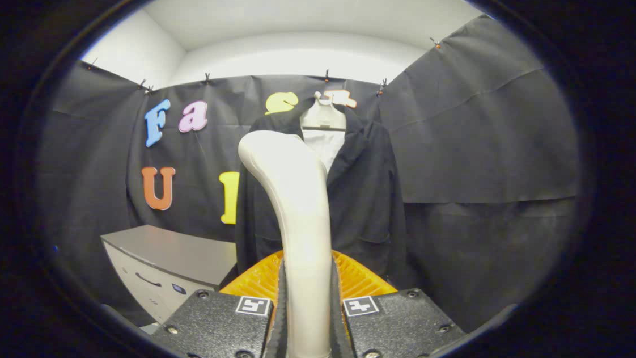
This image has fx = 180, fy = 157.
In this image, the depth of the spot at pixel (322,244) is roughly 11.2 cm.
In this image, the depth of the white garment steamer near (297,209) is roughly 11.9 cm.
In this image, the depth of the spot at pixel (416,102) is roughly 54.1 cm.
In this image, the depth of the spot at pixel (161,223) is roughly 63.4 cm.
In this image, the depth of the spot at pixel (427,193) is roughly 51.1 cm.
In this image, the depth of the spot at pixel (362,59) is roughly 94.4 cm.
